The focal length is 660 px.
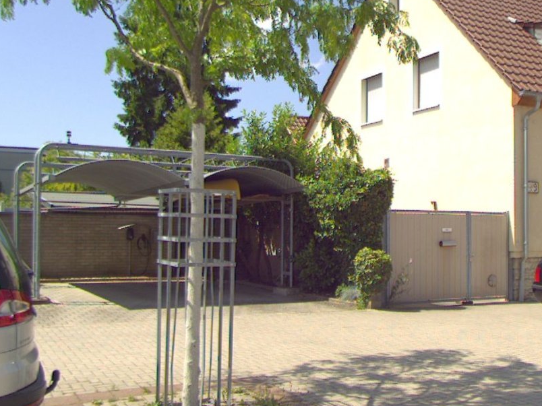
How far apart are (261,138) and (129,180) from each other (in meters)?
3.27

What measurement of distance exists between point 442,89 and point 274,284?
6.85 meters

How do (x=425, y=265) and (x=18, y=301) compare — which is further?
(x=425, y=265)

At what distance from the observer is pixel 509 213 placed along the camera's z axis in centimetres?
1544

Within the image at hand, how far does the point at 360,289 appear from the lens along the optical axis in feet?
42.7

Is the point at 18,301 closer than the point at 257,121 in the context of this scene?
Yes

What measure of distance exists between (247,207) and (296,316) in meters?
7.05

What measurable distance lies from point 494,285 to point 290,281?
5.04 metres

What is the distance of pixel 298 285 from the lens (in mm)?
15407

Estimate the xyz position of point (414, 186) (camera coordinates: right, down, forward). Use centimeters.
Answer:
(412, -47, 1862)

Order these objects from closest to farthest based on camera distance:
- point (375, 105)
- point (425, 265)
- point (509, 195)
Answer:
point (425, 265), point (509, 195), point (375, 105)

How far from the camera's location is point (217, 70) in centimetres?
589

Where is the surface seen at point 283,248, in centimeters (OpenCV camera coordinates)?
(34, 111, 1661)

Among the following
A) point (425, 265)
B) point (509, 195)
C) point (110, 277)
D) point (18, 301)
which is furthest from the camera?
point (110, 277)

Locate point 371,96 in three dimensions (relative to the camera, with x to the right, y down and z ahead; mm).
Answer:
(3241, -3245, 20992)

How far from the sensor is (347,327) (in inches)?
398

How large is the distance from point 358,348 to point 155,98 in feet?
129

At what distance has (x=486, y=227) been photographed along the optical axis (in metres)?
15.3

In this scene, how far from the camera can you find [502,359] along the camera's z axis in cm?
772

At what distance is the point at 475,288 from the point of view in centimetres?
1509

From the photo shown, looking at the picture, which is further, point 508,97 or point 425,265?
point 508,97

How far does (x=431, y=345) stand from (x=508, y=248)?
7670 millimetres

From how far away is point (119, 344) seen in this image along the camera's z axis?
874 cm
